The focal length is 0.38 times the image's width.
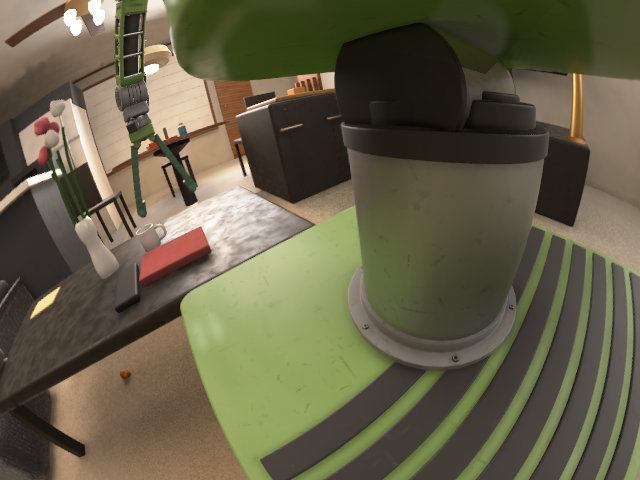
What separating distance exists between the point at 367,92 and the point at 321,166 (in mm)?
1825

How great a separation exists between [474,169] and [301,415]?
0.215m

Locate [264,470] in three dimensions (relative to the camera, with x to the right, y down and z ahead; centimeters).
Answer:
(-4.3, 17.9, 12.7)

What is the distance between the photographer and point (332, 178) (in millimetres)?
1987

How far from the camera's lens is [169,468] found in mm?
407

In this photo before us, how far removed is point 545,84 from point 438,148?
2786 millimetres

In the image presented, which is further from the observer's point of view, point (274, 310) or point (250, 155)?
point (250, 155)

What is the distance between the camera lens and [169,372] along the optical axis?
0.733m

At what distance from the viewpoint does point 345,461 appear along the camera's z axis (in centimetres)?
12.9

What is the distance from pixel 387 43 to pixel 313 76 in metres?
2.633

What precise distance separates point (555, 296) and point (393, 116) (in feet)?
0.942

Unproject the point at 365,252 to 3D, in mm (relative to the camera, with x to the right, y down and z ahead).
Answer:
(37, 10, 199)

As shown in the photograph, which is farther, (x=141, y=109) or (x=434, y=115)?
(x=141, y=109)

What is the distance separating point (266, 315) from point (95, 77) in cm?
509.8

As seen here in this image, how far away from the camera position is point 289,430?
157 millimetres

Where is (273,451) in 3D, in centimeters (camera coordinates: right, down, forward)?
(-3.7, 16.8, 14.1)

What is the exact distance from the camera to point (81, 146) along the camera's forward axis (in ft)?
5.968

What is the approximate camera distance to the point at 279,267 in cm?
35.1

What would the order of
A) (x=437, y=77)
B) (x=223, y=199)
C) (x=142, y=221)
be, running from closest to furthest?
(x=437, y=77) < (x=223, y=199) < (x=142, y=221)

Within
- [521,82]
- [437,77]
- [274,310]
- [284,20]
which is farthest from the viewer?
[521,82]

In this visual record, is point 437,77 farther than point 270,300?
No

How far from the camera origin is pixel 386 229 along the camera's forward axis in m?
0.156

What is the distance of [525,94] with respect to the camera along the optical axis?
4.944 feet
